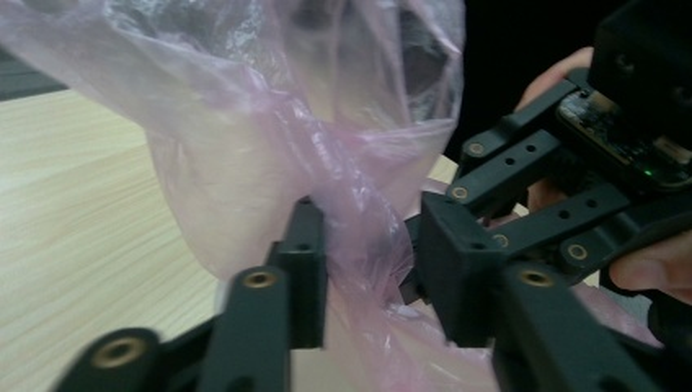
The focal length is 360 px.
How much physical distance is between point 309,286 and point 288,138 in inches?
2.03

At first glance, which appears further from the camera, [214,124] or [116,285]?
[116,285]

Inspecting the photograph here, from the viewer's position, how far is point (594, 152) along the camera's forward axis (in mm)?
130

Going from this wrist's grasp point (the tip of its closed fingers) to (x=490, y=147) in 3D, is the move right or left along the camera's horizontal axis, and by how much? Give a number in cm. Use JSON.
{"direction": "right", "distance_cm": 4.9}

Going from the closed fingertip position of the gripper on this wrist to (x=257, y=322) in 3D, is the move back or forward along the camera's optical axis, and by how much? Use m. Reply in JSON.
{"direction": "back", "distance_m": 0.057}

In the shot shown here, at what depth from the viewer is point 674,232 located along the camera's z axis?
11.7cm

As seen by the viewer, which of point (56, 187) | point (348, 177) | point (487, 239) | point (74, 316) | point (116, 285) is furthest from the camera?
point (56, 187)

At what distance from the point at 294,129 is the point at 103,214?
264 mm

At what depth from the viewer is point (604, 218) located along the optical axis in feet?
0.383

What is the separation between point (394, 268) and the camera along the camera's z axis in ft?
0.325

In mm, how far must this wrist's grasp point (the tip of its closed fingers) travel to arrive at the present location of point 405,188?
31

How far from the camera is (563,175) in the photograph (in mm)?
143

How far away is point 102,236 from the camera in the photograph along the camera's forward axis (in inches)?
10.94

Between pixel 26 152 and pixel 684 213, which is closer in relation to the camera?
pixel 684 213

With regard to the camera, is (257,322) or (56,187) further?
(56,187)

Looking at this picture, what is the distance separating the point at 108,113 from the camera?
1.256ft

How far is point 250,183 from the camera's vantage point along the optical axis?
122 mm

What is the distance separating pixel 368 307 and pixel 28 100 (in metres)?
0.437

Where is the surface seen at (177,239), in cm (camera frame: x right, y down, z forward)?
(-14.2, 3.6, 29.7)

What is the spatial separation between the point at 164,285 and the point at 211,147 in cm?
19.5

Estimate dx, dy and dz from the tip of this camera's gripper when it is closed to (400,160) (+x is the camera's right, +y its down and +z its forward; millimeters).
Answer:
(11, -21, 19)

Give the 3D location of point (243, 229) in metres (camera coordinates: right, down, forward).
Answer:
(-0.039, 0.013, 0.136)

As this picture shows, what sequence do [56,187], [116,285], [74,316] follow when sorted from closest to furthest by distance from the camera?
[74,316] < [116,285] < [56,187]

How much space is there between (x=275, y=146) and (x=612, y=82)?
125 millimetres

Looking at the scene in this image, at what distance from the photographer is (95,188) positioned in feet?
1.012

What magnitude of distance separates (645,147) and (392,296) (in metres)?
0.104

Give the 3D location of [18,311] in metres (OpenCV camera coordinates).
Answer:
(-0.209, 0.073, 0.225)
